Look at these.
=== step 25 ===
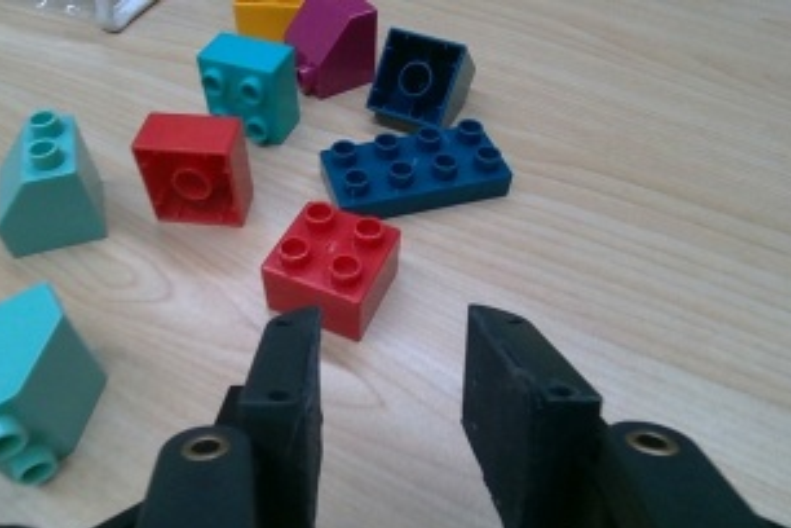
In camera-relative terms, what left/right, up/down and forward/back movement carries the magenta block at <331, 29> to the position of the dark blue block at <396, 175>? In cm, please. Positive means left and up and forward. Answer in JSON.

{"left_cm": -2.3, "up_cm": -6.8, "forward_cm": -3.6}

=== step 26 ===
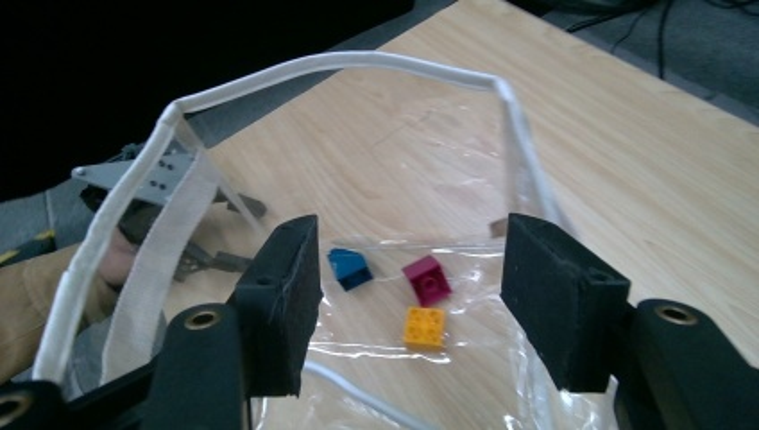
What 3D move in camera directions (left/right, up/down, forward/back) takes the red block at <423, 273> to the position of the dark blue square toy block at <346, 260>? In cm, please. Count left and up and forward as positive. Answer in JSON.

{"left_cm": 6.9, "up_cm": 0.9, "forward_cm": 1.8}

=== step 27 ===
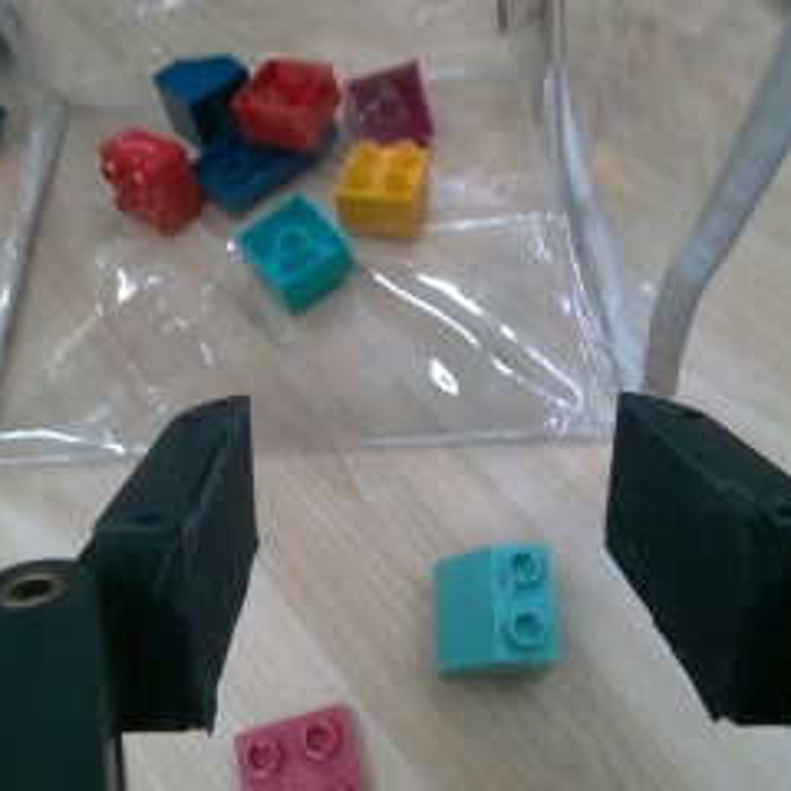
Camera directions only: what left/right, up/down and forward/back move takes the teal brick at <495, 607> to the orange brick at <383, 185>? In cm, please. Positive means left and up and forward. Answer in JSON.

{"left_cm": 2.8, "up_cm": 13.6, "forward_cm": 8.6}

